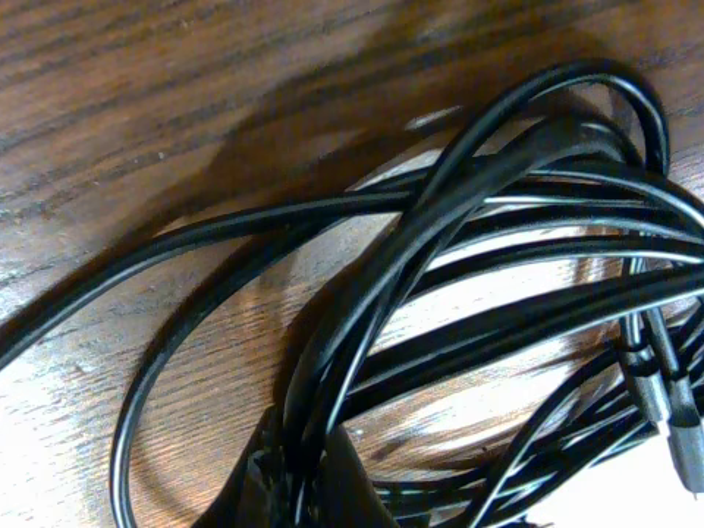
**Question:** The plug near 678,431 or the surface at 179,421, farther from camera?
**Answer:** The plug near 678,431.

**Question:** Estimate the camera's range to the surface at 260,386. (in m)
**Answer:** 0.092 m.

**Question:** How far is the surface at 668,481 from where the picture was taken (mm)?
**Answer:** 205 mm.

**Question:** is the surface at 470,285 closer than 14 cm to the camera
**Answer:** Yes.

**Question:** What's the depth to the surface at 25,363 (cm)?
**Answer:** 7.1 cm.

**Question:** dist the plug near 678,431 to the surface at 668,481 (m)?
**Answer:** 0.113 m.

